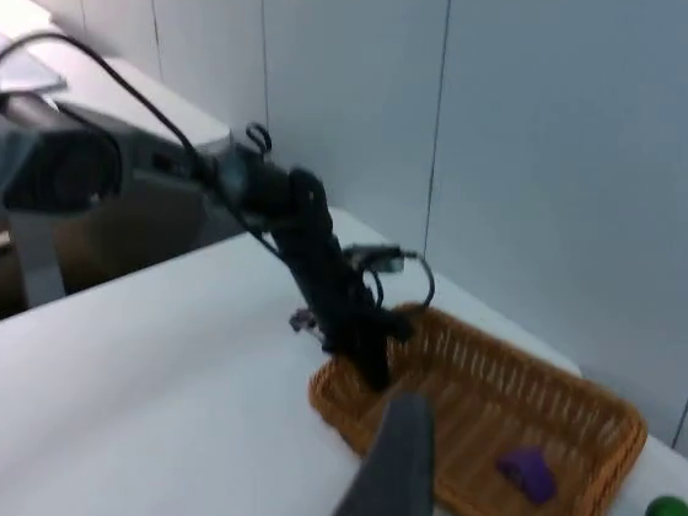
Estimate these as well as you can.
How wide is the block at (x=526, y=472) from the gripper's point of view?
(A) 5.4 cm (B) 8.2 cm (C) 2.4 cm (D) 3.6 cm
D
Using depth, how far is the block at (x=526, y=472) from the basket at (x=579, y=419)?
(A) 82.3 cm (B) 9.4 cm (C) 19.4 cm (D) 40.0 cm
B
So how far away from us is the basket at (x=579, y=419) in this picture?
(A) 77.7 cm (B) 43.2 cm
A
